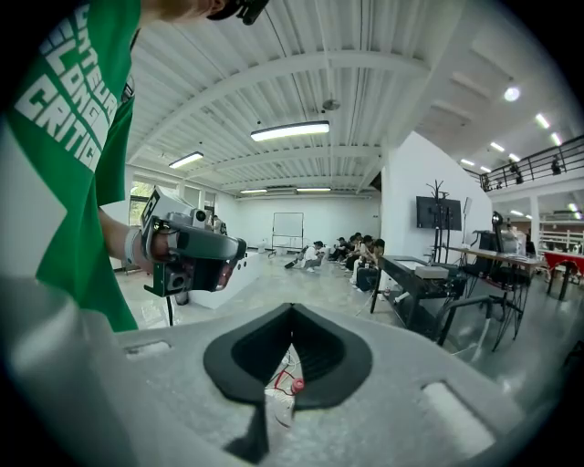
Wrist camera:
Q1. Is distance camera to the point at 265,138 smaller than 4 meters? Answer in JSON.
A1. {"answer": true}

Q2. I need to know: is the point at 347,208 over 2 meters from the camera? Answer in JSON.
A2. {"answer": true}

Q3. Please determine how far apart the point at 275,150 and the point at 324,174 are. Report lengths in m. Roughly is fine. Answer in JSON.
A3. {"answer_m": 1.9}

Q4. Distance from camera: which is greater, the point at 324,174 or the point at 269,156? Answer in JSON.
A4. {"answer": "point at 324,174"}

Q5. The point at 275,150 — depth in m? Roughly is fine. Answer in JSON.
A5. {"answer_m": 2.7}

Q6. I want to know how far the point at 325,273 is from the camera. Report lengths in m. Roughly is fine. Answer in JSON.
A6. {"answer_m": 3.4}

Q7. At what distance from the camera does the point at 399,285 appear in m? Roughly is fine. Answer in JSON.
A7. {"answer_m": 1.7}

